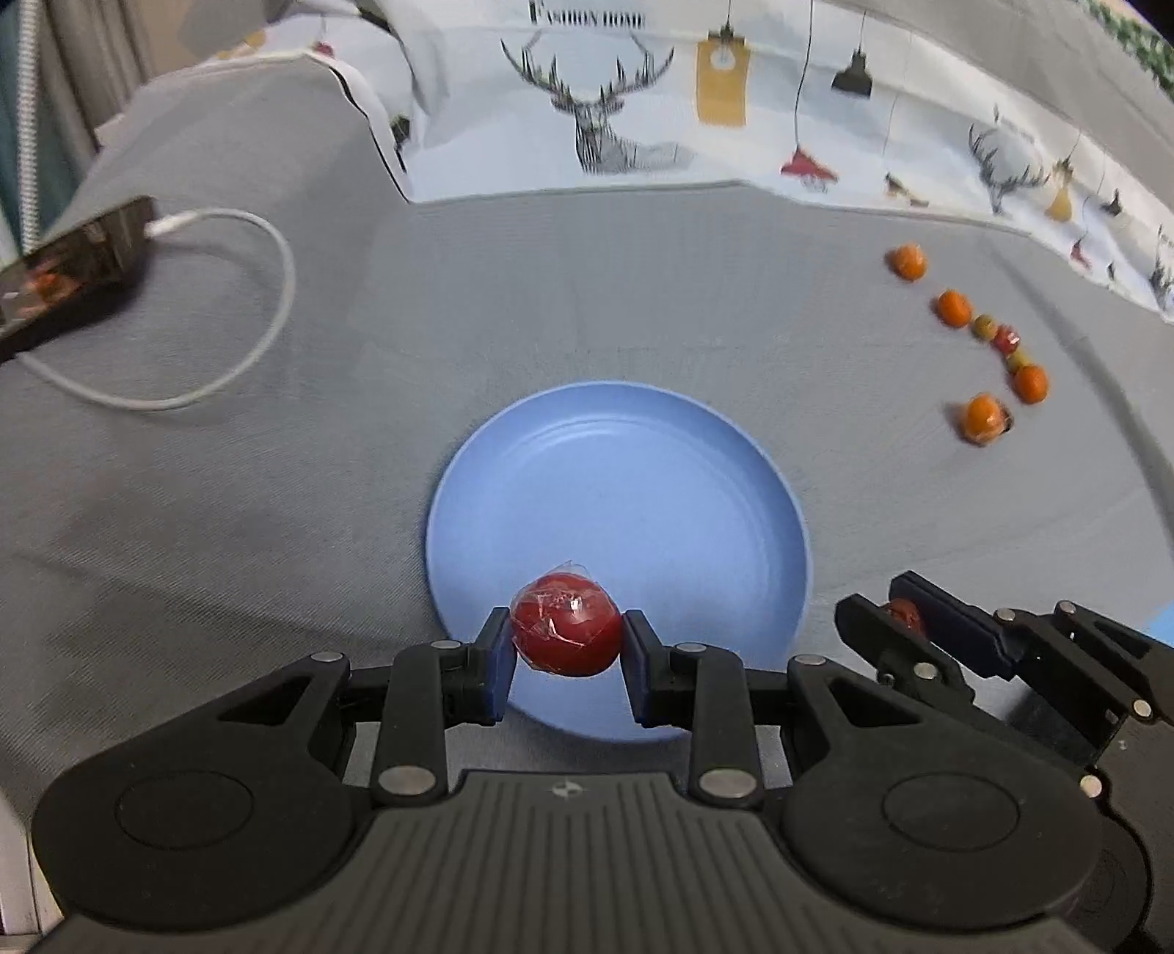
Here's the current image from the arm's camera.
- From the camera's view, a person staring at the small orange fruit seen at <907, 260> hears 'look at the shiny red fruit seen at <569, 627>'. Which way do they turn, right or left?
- Left
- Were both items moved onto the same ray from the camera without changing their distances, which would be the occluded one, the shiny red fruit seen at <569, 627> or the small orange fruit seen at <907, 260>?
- The small orange fruit
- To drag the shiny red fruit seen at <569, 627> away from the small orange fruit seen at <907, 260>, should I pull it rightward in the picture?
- No
